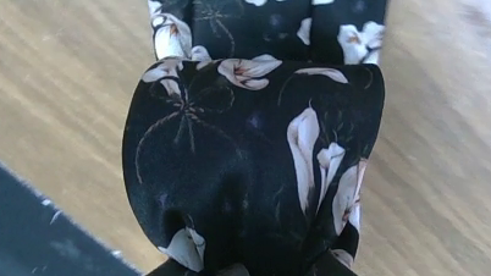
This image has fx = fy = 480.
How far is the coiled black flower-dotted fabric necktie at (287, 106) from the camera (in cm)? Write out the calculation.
Physical span ≈ 5.2 cm
Endpoints: (132, 101), (381, 110)
Apparent span = √((381 − 132)² + (110 − 101)²) = 249 px
Distance from the camera = focal length × physical span / apparent span = 480 × 5.2 / 249 = 10.0 cm
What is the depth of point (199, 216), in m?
0.091
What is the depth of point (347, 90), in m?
0.099
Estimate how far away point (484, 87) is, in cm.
14.6
